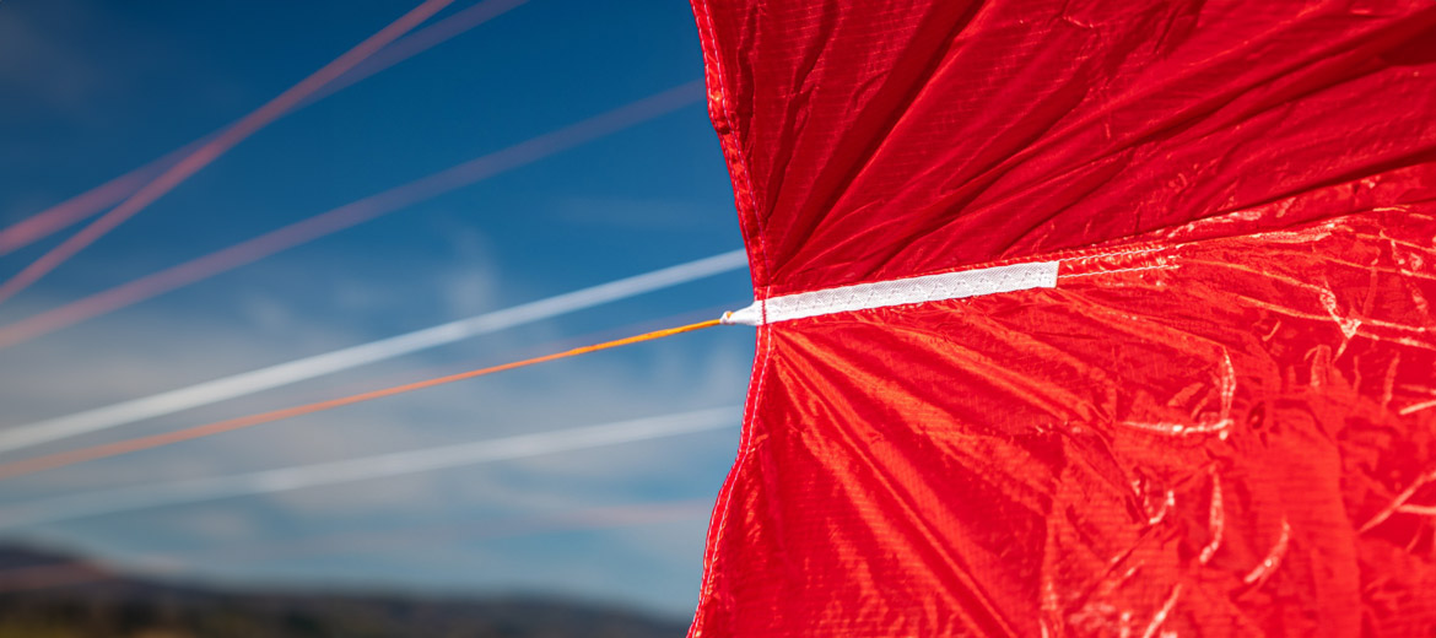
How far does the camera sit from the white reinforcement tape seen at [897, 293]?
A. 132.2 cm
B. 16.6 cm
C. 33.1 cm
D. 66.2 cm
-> D
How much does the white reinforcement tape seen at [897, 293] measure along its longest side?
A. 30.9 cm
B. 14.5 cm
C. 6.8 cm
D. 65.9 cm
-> B
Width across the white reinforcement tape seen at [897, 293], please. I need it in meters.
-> 0.011 m.
